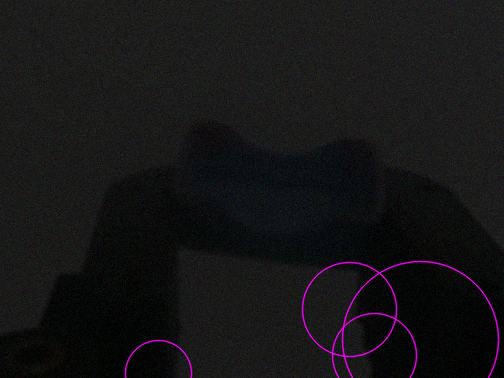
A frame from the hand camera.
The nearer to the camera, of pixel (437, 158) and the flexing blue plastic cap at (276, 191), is the flexing blue plastic cap at (276, 191).
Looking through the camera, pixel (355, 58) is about 0.222 m away.
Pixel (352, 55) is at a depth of 0.223 m.
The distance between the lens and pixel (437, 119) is 0.213 m.
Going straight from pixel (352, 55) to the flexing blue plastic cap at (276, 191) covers 0.145 m.
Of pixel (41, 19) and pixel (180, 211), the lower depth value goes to pixel (180, 211).
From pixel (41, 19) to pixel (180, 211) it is 0.137 m.
